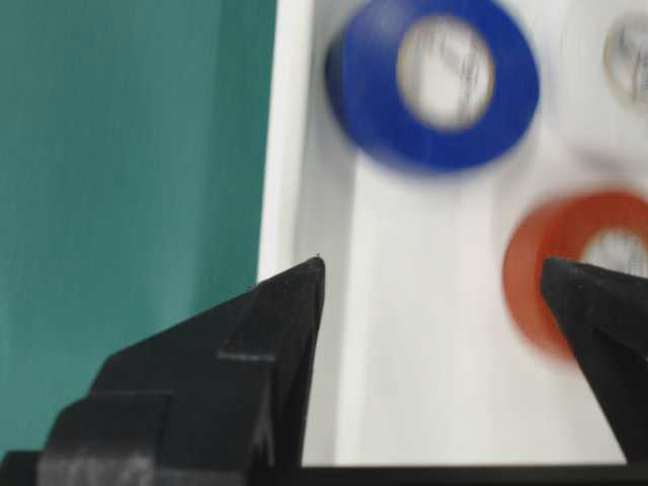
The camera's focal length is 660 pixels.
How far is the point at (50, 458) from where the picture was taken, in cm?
~7.1 cm
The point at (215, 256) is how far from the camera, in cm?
~22.2 cm
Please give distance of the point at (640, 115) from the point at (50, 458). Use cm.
~24.6 cm
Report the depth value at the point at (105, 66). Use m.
~0.213 m
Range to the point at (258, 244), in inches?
~8.9 in
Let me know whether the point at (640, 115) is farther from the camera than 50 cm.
no
